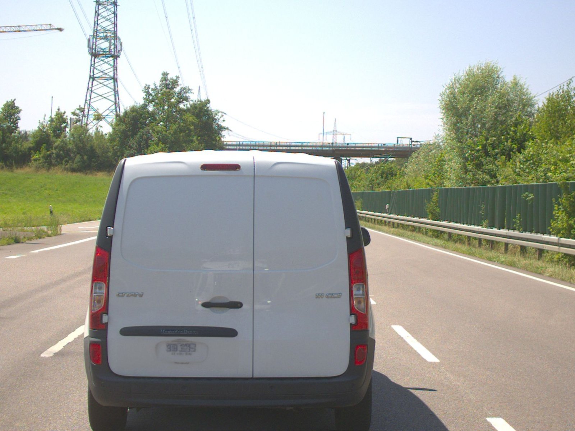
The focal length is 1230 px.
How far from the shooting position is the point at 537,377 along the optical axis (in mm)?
10480

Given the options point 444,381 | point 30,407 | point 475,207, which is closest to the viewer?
point 30,407

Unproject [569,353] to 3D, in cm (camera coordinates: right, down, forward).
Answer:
(279, 135, 1218)

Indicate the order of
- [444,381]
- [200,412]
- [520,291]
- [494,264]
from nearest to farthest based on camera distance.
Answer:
[200,412], [444,381], [520,291], [494,264]

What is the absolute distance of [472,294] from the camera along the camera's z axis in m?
19.5

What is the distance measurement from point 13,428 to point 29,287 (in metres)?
11.8

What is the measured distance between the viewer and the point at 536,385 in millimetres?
9912

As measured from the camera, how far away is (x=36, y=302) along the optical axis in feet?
55.6

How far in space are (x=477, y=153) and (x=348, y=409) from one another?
44766mm

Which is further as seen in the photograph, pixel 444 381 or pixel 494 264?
pixel 494 264

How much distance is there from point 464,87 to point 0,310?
40.4 m

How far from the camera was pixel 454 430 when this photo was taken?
7.94 m

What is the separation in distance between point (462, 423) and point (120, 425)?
2.35m

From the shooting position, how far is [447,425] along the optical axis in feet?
27.0

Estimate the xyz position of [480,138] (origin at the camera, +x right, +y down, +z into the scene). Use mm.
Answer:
(8146, -3236, 51888)

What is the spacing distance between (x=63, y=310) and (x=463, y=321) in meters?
5.06

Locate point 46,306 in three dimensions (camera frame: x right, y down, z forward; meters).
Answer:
(-3.18, 1.20, 16.25)

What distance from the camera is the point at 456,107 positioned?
176 ft

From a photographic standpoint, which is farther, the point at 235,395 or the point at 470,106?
the point at 470,106

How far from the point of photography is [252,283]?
7.05 m

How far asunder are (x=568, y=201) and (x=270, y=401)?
71.4 ft

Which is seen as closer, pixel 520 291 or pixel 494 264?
pixel 520 291

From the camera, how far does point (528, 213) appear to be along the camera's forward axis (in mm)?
31886
